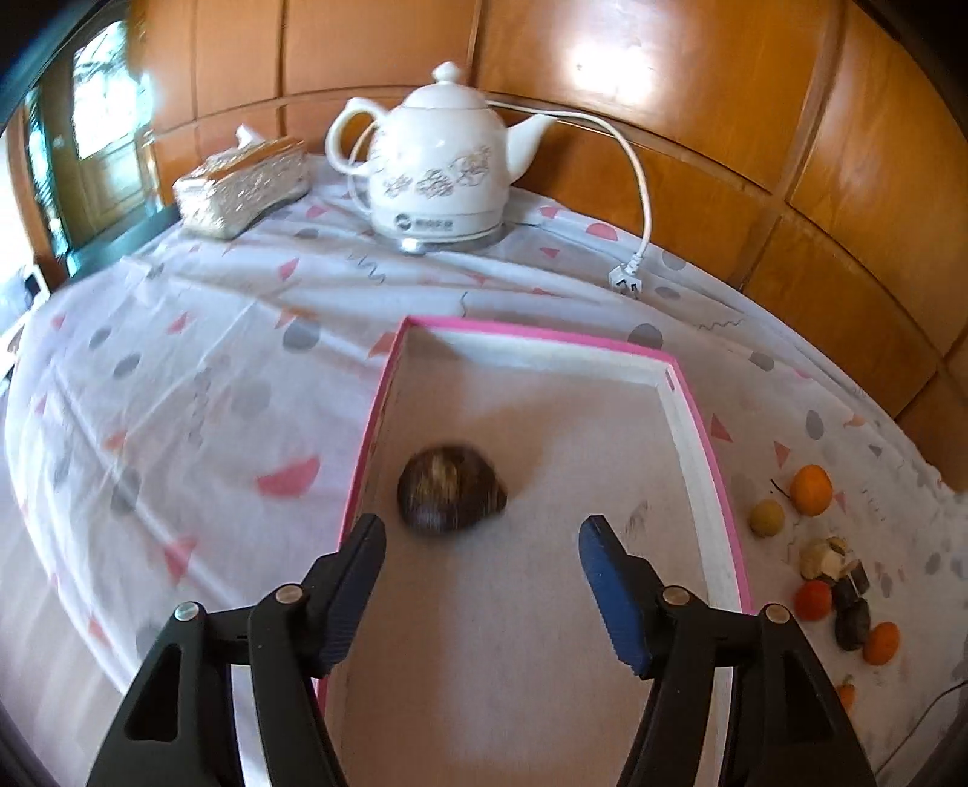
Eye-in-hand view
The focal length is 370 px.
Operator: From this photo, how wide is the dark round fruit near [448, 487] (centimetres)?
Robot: about 4.6 centimetres
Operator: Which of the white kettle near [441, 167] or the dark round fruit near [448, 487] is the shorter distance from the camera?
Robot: the dark round fruit
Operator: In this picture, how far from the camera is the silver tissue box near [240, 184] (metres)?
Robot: about 0.312 metres
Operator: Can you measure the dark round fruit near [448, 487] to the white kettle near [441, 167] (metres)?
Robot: about 0.274 metres
